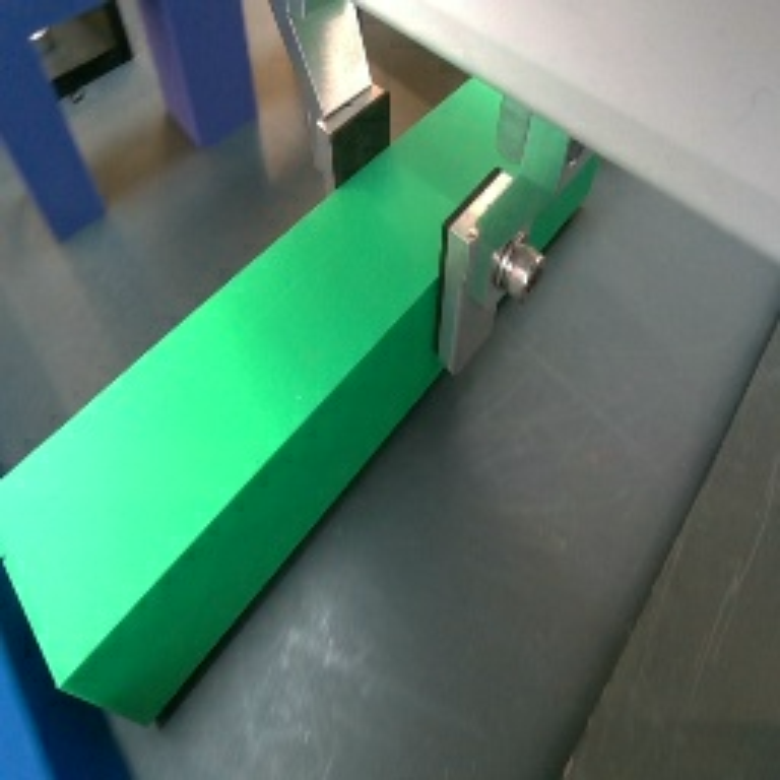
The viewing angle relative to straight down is 33 deg.
